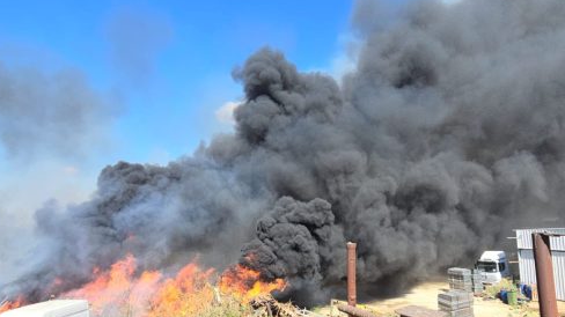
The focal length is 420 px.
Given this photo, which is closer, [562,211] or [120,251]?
[120,251]

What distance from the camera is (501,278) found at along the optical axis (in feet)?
96.1

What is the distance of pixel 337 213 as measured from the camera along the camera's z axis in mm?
27350

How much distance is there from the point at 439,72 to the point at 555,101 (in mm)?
9540

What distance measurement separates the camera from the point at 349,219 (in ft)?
87.0

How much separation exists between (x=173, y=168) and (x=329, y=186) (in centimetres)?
1031

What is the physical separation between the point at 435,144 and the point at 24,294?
28747 mm

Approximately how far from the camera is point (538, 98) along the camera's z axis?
107 feet

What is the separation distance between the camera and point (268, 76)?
101 ft

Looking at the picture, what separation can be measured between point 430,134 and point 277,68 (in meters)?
13.2

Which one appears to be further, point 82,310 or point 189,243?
point 189,243

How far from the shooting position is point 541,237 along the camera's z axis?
12.2ft

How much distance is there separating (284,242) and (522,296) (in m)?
15.1

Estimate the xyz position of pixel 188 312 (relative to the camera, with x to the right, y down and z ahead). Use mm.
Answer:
(-3820, 6370, 17233)

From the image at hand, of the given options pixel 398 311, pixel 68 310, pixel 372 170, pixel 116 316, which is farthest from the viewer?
pixel 372 170

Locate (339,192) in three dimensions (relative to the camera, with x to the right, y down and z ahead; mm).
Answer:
(3838, 2272, 27076)

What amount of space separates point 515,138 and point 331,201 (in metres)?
17.9

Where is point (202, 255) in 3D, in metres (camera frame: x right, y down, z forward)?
(-4.73, 5.81, 25.12)

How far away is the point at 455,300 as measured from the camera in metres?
17.3

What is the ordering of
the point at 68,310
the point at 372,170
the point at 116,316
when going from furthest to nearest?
the point at 372,170, the point at 116,316, the point at 68,310

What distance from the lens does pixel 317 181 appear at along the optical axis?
27794 mm

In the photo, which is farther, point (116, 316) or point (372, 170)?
point (372, 170)

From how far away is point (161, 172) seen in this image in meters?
27.0
